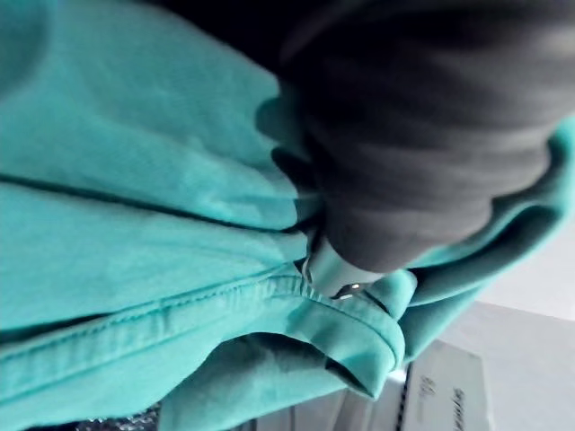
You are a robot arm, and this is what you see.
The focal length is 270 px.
Input: So how far is the cloth @ column 135, row 206 from the point at column 553, row 190? Tell me briefly.
Output: Just about 110 millimeters.
Input: What is the distance between the camera and the point at column 553, row 190? Tell me briefly.
Output: That's 77 millimeters.
Input: I want to know how far the point at column 385, row 179 is from the camera. Tell me briefly.
Output: Somewhere near 114 millimeters.
Input: How far does the cloth @ column 135, row 206 lie from the point of view of this shot? Tell me briefly.
Output: 58 millimeters from the camera.
Input: Let me check the distance from the point at column 402, row 180 to the point at column 287, row 366. Tell me briefly.
Output: Somewhere around 101 millimeters.
